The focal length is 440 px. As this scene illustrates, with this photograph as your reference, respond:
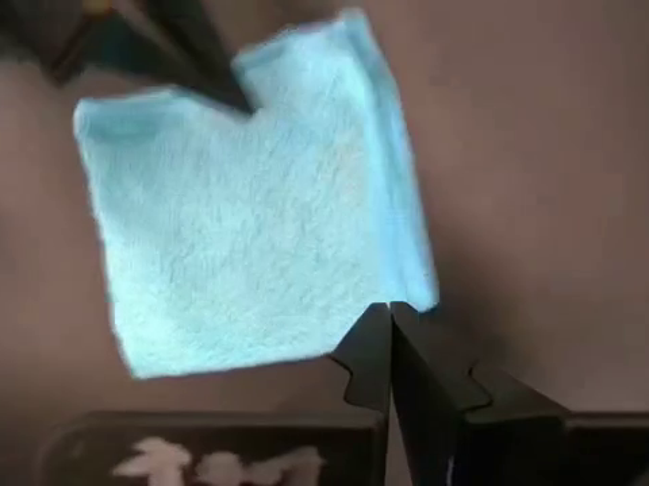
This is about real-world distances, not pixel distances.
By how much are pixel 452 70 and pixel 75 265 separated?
9.04 inches

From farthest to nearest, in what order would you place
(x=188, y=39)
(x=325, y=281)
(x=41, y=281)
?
(x=41, y=281), (x=325, y=281), (x=188, y=39)

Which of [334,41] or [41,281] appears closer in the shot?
[334,41]

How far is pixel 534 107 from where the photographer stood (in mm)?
187

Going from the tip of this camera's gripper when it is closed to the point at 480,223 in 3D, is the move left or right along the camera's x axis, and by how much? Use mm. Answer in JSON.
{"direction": "right", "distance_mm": 54}

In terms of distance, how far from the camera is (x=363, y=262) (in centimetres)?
20.2

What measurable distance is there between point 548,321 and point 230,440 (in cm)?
17.7

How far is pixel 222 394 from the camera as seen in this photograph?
22.2 centimetres

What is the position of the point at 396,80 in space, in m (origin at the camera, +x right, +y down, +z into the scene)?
(0.035, -0.078, 0.207)

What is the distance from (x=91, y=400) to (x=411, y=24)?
260 mm

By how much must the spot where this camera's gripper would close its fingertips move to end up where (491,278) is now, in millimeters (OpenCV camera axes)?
(57, -3, 79)

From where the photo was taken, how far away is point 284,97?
0.22 metres

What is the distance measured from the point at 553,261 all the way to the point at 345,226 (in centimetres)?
9.2

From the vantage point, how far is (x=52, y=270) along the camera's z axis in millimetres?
260

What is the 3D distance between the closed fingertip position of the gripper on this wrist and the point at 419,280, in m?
0.09

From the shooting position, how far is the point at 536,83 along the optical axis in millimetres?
188

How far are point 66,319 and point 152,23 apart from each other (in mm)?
179

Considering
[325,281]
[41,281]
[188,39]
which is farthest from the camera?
[41,281]

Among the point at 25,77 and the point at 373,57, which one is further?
the point at 25,77

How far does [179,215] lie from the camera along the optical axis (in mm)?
233

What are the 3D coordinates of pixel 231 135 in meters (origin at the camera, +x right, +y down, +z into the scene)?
(-0.047, -0.055, 0.225)

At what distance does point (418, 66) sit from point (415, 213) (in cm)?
7.0

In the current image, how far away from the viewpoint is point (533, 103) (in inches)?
7.37

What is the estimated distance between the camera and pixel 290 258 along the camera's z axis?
0.700 ft

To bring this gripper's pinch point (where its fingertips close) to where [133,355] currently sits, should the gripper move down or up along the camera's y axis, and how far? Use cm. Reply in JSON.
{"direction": "down", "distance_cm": 4.1}

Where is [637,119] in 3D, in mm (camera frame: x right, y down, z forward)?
(130, -52, 174)

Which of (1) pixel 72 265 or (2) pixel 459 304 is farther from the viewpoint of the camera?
(1) pixel 72 265
